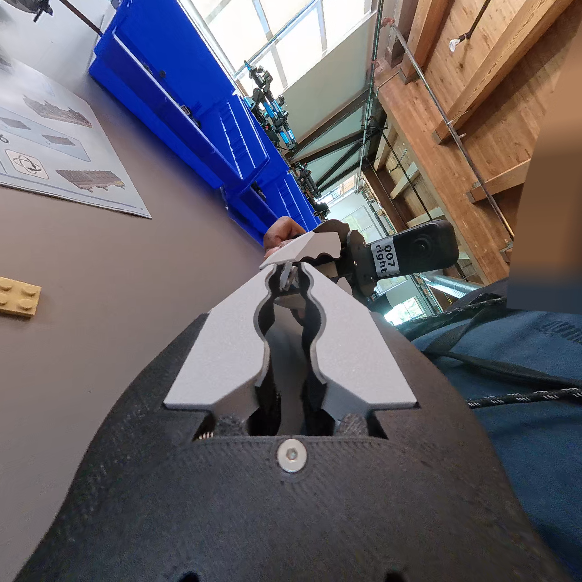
1. How far is it from pixel (139,130) over to pixel (271,285) (centimeters)? Return JSON.
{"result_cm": 31.2}
2. How far back from pixel (314,374) is pixel (271,285) along the optical axis (centimeters)? Return JSON.
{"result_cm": 4.6}
3. Please tell me the depth of pixel (83,397) as seen from the camera. (in centimeters) Return JSON.
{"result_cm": 11.7}
4. Depth to pixel (21,394), please. (in centimeters) Return JSON.
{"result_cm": 9.9}
5. Camera distance of pixel (139,130) (centimeters)? Return JSON.
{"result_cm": 29.4}
